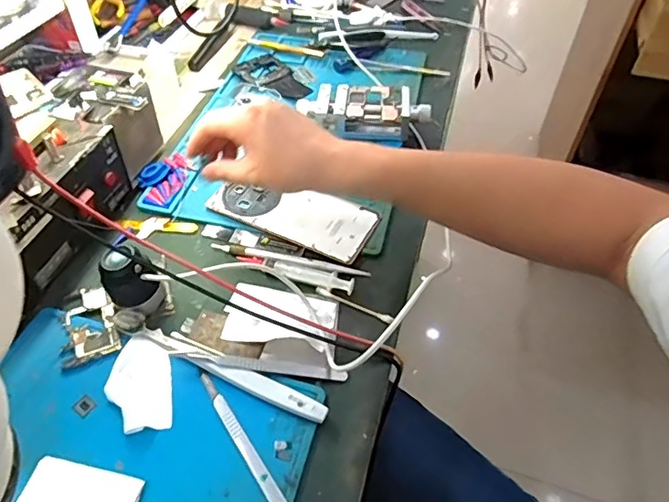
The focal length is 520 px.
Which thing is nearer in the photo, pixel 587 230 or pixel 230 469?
pixel 230 469

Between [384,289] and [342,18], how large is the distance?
1.644ft

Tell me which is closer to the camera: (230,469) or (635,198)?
(230,469)

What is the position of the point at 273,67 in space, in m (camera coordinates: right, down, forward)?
(-0.082, -0.247, 0.685)

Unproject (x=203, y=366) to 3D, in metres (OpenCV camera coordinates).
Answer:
(-0.100, 0.086, 0.396)

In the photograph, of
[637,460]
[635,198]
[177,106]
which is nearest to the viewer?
[635,198]

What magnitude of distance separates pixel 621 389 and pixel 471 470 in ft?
2.444

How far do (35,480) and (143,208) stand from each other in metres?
0.256

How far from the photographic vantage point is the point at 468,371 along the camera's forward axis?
1.237 m

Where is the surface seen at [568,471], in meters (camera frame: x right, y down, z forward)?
(0.473, 0.445, 1.136)

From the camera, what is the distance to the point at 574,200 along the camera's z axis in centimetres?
39.3

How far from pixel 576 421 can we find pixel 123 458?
1077mm

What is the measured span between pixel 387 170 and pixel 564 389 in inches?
39.07

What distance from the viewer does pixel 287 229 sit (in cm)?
49.4

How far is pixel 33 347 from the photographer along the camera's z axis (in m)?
0.408

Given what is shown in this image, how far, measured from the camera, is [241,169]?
1.439ft

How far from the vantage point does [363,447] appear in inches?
14.51

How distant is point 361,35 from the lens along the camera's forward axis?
2.430 feet

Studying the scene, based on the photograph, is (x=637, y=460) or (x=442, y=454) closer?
(x=442, y=454)

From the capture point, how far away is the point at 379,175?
1.341ft

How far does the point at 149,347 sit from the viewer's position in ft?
1.318

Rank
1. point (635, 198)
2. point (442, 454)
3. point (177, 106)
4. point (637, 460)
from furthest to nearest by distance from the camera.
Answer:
1. point (637, 460)
2. point (177, 106)
3. point (442, 454)
4. point (635, 198)

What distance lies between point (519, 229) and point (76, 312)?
364 mm
